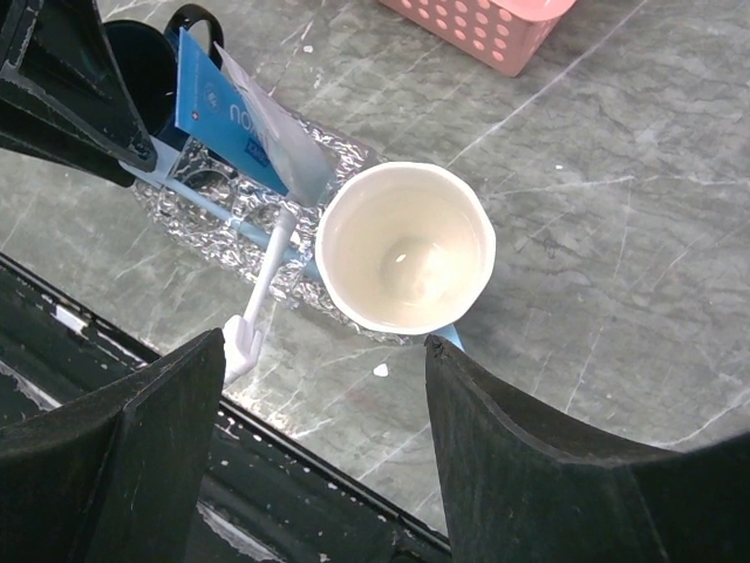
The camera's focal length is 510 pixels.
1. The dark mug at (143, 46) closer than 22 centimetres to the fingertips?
no
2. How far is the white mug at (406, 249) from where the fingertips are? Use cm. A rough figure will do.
about 17 centimetres
